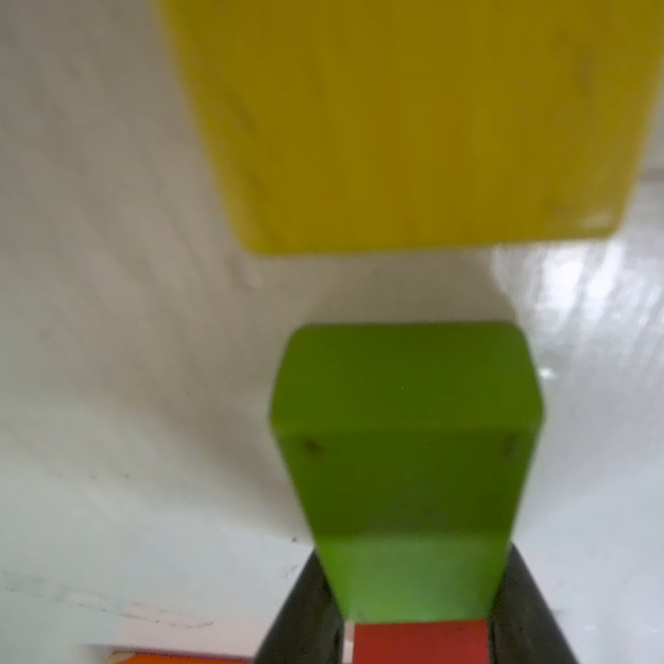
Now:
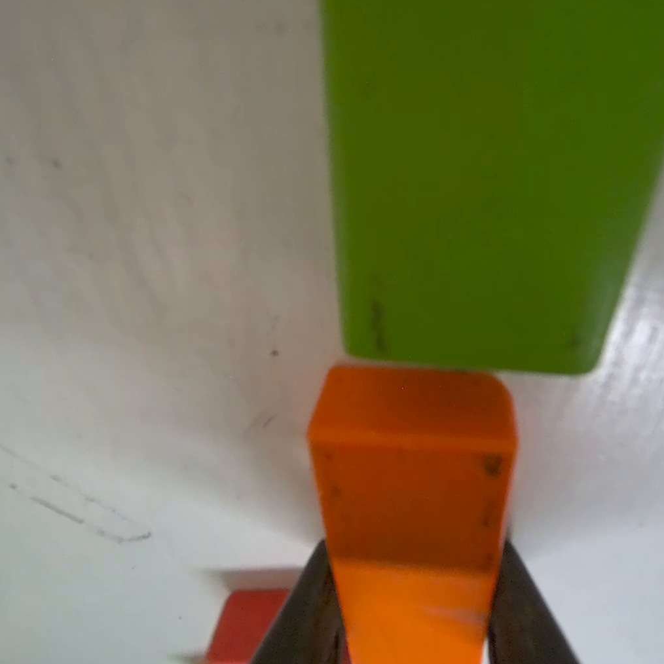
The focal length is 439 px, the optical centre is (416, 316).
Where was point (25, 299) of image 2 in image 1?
[114, 533]
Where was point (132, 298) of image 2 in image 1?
[194, 527]
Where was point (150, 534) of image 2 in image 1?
[215, 624]
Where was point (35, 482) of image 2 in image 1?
[124, 608]
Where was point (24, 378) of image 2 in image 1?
[114, 565]
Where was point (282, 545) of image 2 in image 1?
hidden
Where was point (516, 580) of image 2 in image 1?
on the gripper
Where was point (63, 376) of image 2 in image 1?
[144, 562]
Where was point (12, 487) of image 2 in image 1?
[106, 611]
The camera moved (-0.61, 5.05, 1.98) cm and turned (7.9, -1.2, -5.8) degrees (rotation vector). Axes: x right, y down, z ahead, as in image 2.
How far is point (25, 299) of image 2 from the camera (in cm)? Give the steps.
Same point in image 1: (114, 533)
Lens distortion: small, but non-square pixels can throw off triangulation
Depth: about 6.7 cm
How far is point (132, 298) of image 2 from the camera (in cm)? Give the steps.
Same point in image 1: (194, 527)
Lens distortion: small, but non-square pixels can throw off triangulation
Depth: about 6.5 cm
